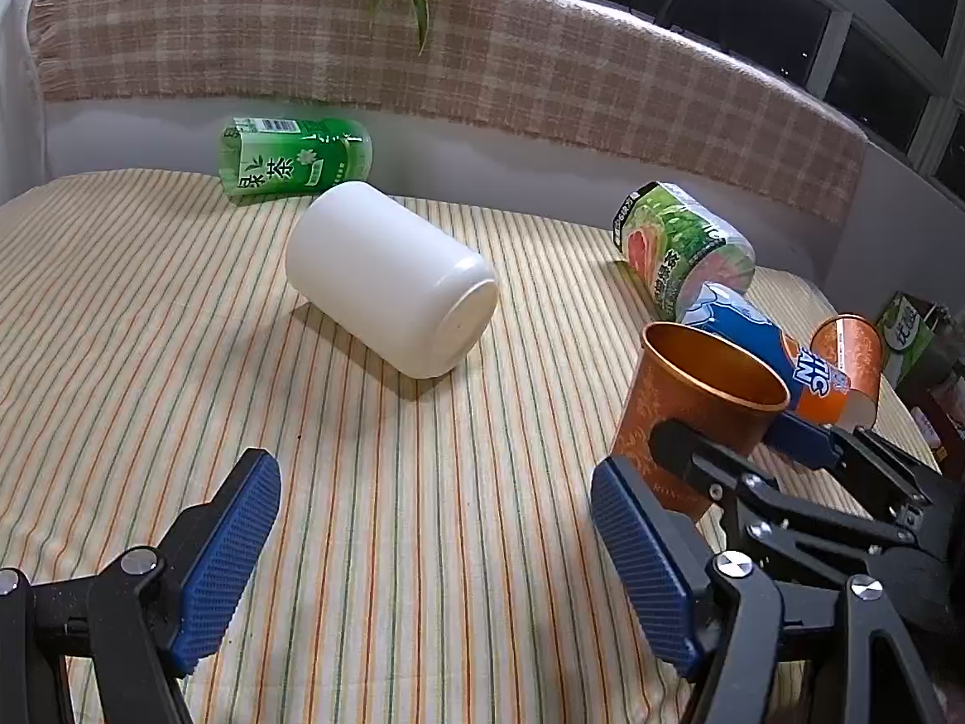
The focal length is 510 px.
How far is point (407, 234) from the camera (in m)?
0.244
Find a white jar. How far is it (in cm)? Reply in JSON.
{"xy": [416, 295], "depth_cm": 22.8}
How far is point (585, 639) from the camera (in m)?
0.175
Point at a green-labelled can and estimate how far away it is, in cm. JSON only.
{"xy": [296, 156], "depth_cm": 36.7}
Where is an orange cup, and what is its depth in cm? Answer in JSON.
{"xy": [733, 411], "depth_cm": 15.5}
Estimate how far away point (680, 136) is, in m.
0.436
